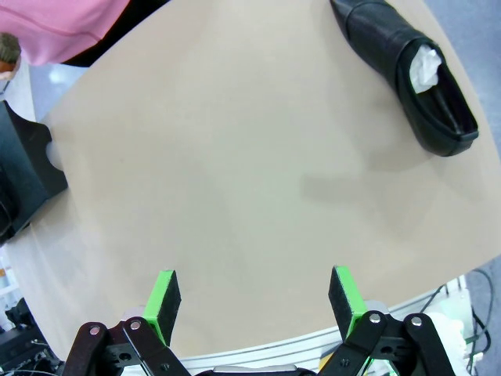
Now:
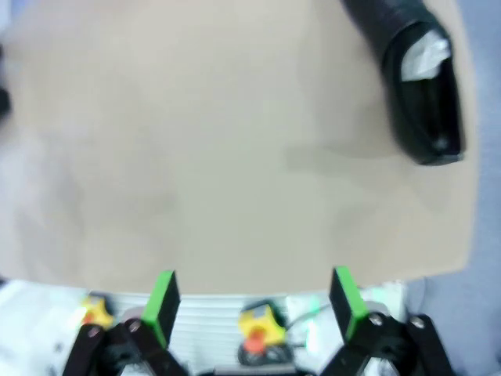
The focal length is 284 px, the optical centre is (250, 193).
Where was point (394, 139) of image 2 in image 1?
[422, 147]
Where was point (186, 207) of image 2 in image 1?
[258, 253]
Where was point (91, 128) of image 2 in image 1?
[155, 196]
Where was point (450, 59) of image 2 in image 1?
[444, 63]
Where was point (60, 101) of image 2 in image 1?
[121, 177]
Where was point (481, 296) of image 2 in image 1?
out of view
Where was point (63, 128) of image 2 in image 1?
[126, 202]
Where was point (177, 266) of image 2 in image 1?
[254, 314]
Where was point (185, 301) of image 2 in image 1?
[260, 360]
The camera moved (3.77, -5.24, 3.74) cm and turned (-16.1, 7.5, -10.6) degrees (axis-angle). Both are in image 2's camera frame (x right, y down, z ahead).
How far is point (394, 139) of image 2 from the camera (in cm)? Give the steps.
In image 1: (422, 147)
Lens distortion: too large to triangulate
Depth ≈ 29.3 cm
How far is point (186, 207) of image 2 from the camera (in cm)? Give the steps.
In image 1: (258, 253)
Lens distortion: small
Corrected for the turn = (258, 253) rotated by (16.1, -7.5, 10.6) degrees = (217, 170)
Disparity in y = 170 - 207 = -37 px
Pixels from centre = 170 - 193 = -23 px
Depth = (focal length · move down - pixels from centre · move ahead) / disparity = (284 · (-5.24) - (-23) · 3.74) / (-37) = (-1488.16 - (-86.02)) / (-37) = -1402.14 / (-37) = 37.9 cm
